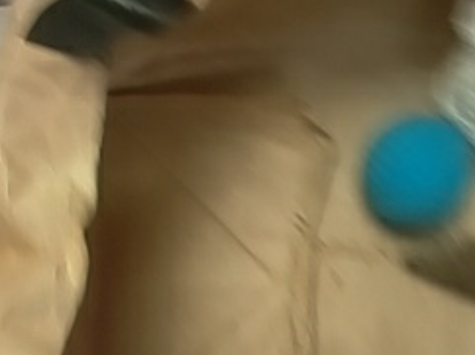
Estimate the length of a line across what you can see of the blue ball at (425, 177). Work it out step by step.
Actual size ≈ 3.7 cm
Endpoints: (368, 151), (464, 196)
Size in pixels = sqrt((464 - 368)^2 + (196 - 151)^2) = 106 px
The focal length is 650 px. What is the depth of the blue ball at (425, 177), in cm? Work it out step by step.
Distance = focal length * actual size / size in pixels = 650 * 3.7 / 106 = 22.7 cm
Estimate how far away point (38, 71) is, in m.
0.147
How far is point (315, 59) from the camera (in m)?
0.255
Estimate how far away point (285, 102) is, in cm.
25.5
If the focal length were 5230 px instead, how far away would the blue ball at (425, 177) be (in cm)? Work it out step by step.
Distance = focal length * actual size / size in pixels = 5230 * 3.7 / 106 = 182.6 cm
